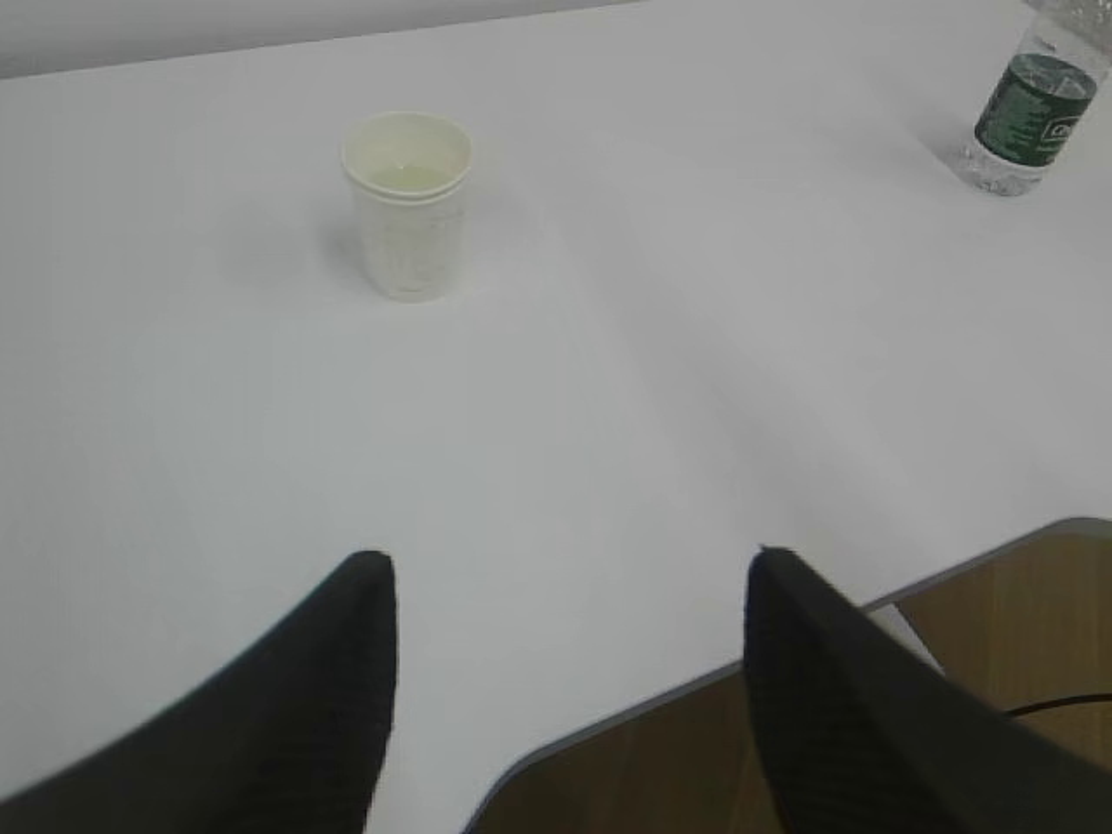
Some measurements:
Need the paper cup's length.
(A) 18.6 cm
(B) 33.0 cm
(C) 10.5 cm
C
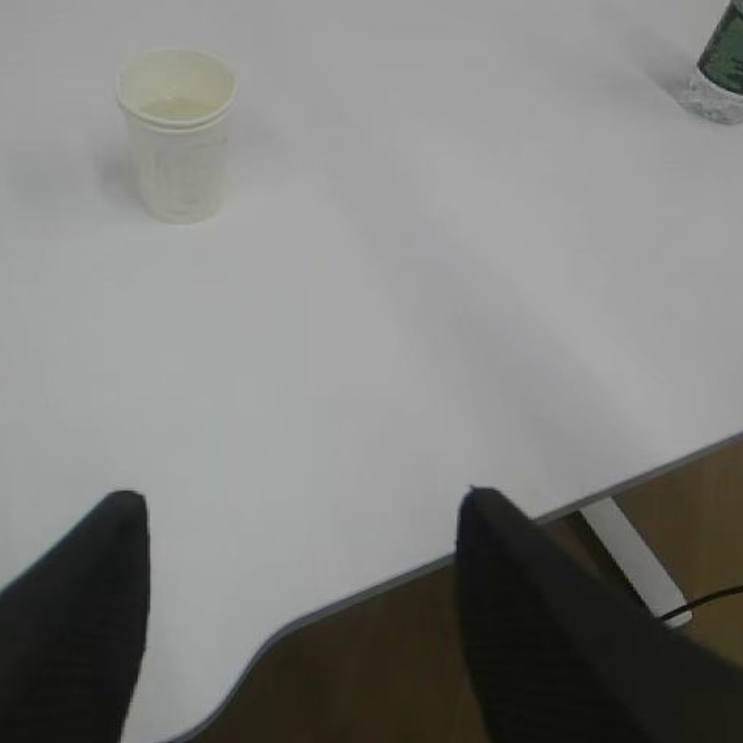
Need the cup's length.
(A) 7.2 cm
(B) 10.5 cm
B
